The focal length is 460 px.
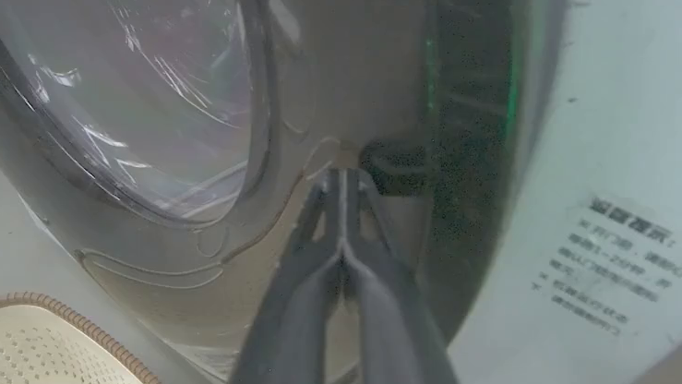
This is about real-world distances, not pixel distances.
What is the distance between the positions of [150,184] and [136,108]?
0.058m

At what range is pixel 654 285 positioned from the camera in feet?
0.422

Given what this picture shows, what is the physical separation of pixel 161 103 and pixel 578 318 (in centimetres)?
27.4

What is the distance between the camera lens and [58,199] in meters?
0.340

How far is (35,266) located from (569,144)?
73.3 cm

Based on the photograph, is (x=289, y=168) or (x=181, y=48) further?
(x=181, y=48)

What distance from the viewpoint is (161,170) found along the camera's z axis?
11.98 inches

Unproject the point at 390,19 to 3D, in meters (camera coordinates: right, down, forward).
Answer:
(0.013, -0.044, 0.112)

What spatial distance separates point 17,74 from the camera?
33.3 cm

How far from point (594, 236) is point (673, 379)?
0.664m

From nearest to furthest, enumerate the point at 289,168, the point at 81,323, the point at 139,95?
the point at 289,168 → the point at 139,95 → the point at 81,323

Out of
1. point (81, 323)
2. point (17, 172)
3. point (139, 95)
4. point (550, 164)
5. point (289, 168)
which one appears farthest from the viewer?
point (81, 323)

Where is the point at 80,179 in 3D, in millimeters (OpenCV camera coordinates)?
(-191, -9, 328)

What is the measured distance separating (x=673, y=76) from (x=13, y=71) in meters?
0.407

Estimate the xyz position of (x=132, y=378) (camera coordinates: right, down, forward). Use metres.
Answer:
(-0.193, 0.172, 0.424)

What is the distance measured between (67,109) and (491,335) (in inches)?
13.09

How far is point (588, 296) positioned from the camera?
0.144 meters

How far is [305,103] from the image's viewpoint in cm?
14.1

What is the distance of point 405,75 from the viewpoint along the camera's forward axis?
0.113m

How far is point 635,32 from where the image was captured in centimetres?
9.6

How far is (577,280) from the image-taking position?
14.3 centimetres

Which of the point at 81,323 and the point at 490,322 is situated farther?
the point at 81,323

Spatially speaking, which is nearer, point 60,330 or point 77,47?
point 77,47
